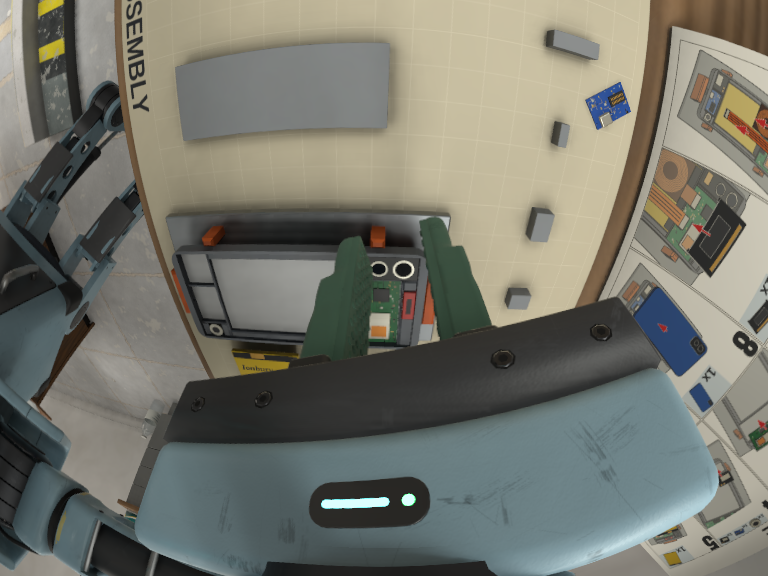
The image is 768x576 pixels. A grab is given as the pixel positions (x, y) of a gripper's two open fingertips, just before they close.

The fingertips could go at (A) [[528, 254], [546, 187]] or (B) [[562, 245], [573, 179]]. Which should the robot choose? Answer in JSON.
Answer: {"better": "A", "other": "misses"}

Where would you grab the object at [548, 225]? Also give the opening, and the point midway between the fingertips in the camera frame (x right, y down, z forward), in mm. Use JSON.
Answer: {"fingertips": [[513, 220], [560, 224]], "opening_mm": 35, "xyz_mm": [99, -42, 196]}

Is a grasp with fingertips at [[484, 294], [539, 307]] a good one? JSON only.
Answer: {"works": true}

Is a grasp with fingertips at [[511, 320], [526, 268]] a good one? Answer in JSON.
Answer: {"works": true}

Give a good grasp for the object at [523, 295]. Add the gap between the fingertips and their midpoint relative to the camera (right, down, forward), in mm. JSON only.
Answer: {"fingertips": [[510, 314], [521, 276]], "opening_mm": 35, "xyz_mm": [97, 6, 231]}

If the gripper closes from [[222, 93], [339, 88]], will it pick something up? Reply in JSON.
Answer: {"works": false, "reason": "too_narrow"}

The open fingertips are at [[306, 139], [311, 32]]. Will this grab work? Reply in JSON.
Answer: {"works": true}

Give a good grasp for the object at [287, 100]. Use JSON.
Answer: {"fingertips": [[276, 30], [281, 147]]}

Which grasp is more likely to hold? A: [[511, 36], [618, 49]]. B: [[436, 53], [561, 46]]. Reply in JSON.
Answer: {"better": "A", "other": "finger_hits_object"}

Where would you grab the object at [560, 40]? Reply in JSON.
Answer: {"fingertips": [[567, 70], [571, 19]]}

